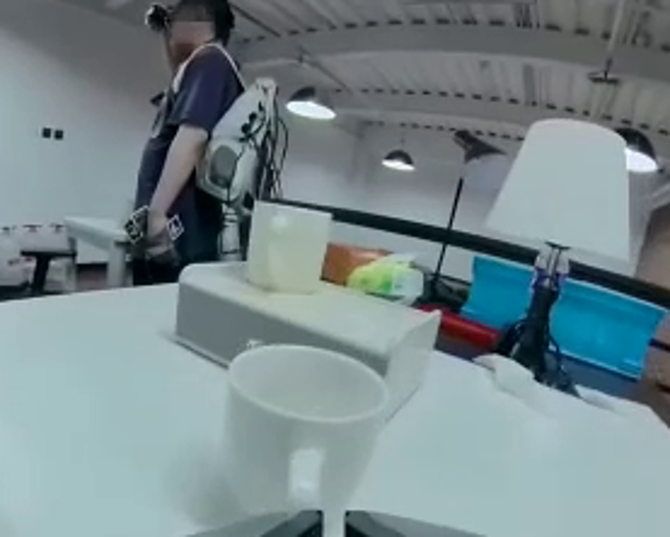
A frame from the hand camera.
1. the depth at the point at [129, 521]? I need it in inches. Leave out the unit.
5.6
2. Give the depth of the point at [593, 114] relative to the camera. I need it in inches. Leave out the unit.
159.1
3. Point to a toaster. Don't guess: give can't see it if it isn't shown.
can't see it
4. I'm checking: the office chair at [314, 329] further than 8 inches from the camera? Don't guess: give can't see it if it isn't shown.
can't see it
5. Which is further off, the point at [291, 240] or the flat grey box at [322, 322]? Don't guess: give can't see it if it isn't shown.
point at [291, 240]
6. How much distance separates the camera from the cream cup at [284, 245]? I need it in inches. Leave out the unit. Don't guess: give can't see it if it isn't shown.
14.4
